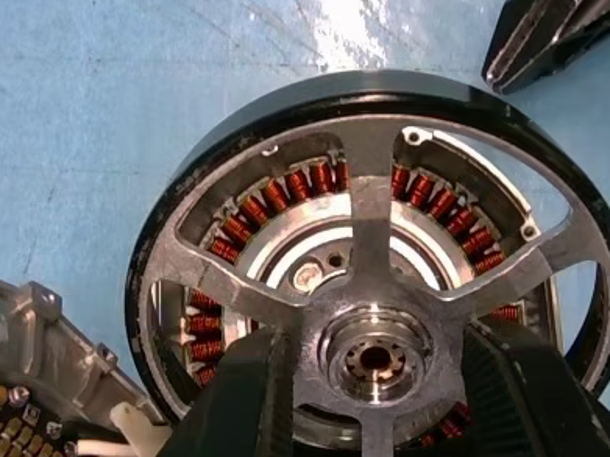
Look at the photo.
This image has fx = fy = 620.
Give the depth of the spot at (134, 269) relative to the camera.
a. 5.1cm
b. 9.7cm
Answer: b.
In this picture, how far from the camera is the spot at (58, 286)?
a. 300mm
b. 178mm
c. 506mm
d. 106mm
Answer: b.
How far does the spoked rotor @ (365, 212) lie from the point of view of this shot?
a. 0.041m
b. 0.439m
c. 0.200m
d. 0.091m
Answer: d.
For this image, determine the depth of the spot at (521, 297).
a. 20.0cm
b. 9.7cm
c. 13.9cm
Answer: b.
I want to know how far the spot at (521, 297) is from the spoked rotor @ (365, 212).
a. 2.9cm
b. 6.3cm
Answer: a.
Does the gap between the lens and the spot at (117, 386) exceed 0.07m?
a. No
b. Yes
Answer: b.
